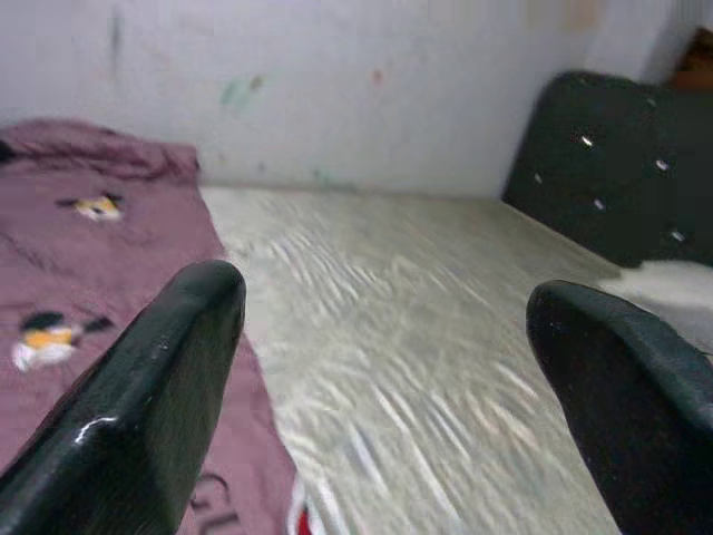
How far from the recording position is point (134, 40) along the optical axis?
3.593 feet

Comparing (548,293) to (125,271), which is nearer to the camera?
(548,293)

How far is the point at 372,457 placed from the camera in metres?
0.612

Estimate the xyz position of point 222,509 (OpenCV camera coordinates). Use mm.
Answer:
(-144, 257, 479)

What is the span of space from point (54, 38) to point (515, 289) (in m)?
1.243

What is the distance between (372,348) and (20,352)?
0.525 meters

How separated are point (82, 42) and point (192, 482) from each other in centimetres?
127.9

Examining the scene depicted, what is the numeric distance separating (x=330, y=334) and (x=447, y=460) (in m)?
0.301

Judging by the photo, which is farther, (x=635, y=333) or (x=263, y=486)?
(x=263, y=486)

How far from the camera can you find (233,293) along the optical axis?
3.62 inches

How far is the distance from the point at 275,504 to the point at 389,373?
0.321m

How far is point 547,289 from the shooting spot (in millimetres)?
95

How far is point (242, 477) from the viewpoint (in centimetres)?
51.1

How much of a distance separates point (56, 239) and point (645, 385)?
991 mm

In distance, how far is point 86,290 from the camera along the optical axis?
0.746 meters

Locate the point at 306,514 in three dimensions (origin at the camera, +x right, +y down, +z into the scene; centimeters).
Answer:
(-5.6, 26.7, 48.7)

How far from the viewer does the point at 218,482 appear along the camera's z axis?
0.503 meters

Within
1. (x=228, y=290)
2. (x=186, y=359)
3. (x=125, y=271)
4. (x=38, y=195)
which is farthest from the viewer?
(x=38, y=195)

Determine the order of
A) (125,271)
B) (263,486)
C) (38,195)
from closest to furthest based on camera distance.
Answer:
(263,486), (125,271), (38,195)

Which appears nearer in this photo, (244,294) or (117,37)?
(244,294)

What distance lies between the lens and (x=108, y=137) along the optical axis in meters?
1.116

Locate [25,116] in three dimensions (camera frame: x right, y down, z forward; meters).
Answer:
(-0.784, -0.354, 1.066)

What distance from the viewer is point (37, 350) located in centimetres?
61.7
